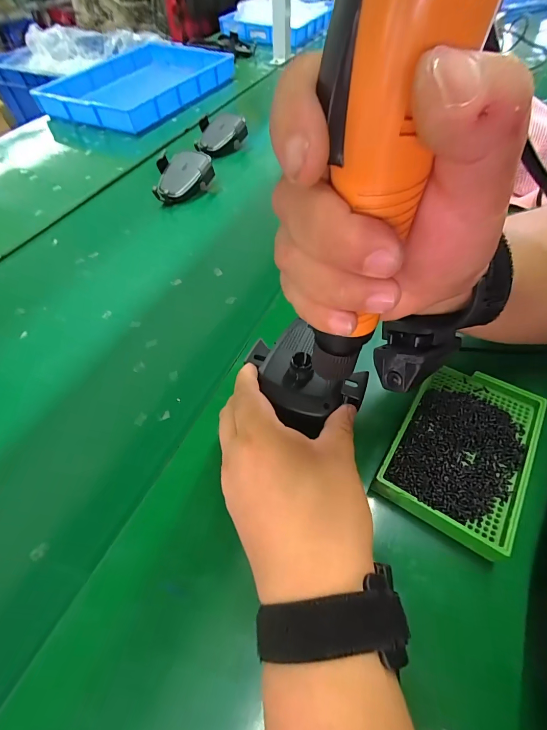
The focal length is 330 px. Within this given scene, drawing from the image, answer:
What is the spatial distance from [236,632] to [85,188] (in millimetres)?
683

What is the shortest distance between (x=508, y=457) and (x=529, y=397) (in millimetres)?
61

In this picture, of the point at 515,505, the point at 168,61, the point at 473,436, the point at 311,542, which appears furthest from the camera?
the point at 168,61

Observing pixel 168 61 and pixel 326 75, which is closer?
pixel 326 75

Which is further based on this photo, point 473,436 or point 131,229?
point 131,229

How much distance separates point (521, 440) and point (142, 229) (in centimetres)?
53.9

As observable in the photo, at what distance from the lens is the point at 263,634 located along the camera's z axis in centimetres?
16.0

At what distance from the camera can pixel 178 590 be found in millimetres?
227

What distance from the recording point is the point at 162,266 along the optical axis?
455 millimetres

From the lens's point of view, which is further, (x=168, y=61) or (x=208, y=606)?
(x=168, y=61)

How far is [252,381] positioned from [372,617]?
149 mm

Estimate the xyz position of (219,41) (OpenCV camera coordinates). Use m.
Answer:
(-0.161, -0.966, 0.981)

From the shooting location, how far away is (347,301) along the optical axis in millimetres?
134

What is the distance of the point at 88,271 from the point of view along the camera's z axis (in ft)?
1.48

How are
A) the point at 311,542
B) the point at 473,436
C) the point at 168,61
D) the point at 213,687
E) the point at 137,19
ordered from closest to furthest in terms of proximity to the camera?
1. the point at 311,542
2. the point at 213,687
3. the point at 473,436
4. the point at 168,61
5. the point at 137,19

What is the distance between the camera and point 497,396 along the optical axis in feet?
0.94

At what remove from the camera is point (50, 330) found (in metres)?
0.39

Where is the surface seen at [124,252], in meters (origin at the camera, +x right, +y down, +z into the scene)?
(-0.214, -0.162, 0.473)

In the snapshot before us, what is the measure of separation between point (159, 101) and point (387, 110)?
815 mm

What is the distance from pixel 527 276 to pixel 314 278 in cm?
17.0

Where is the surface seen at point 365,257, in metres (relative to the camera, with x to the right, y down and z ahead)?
(0.033, -0.039, 0.119)

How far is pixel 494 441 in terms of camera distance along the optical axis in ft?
0.85

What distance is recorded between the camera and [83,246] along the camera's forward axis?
479 millimetres
